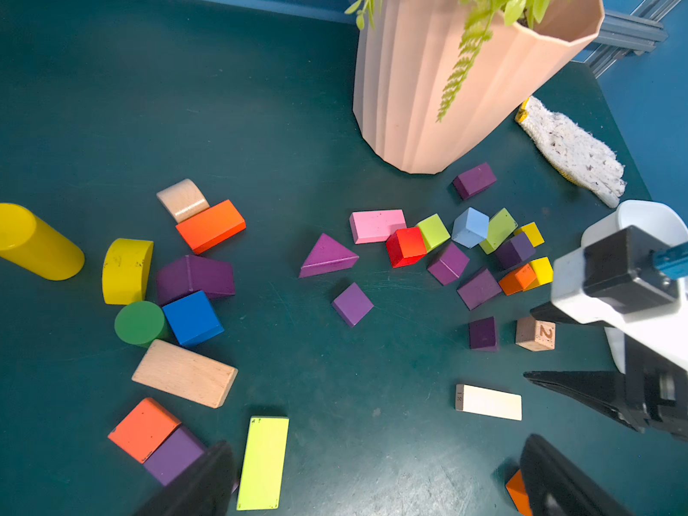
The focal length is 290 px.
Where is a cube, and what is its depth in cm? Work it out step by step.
Location: (352, 304)
Opposite edges: (342, 292), (363, 317)
Span in the image = √((363 - 342)² + (317 - 292)²) = 33 px
Actual span ≈ 3.0 cm
Depth = focal length × actual span / span in the image = 290 × 3.0 / 33 = 26.4 cm
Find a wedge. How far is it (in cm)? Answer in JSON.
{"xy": [329, 257], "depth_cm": 26.8}
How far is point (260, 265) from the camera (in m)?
0.273
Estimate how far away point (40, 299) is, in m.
0.214
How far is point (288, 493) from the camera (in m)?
0.235
